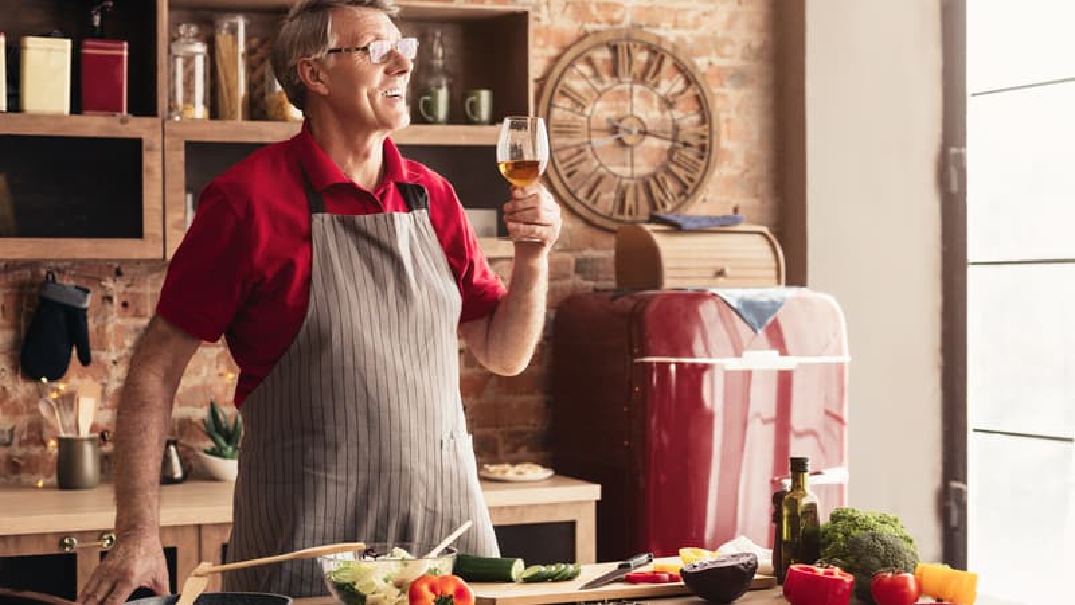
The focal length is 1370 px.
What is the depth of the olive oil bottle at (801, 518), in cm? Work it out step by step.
Edges: (798, 456), (798, 563)
True size ≈ 17.2 cm
Size in pixels = 563 - 456 = 107 px
Distance from the camera = focal length · true size / size in pixels = 1370 · 17.2 / 107 = 220.2 cm
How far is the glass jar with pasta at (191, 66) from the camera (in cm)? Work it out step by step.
Edges: (189, 23), (189, 118)
True size ≈ 28.5 cm
Size in pixels = 118 - 23 = 95 px
Distance from the camera = focal length · true size / size in pixels = 1370 · 28.5 / 95 = 411.0 cm
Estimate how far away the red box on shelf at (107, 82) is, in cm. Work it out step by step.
Edges: (104, 38), (104, 115)
True size ≈ 22.1 cm
Size in pixels = 115 - 38 = 77 px
Distance from the camera = focal length · true size / size in pixels = 1370 · 22.1 / 77 = 393.2 cm
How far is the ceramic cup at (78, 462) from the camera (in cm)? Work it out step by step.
Edges: (77, 435), (77, 490)
True size ≈ 15.7 cm
Size in pixels = 490 - 435 = 55 px
Distance from the camera = focal length · true size / size in pixels = 1370 · 15.7 / 55 = 391.1 cm
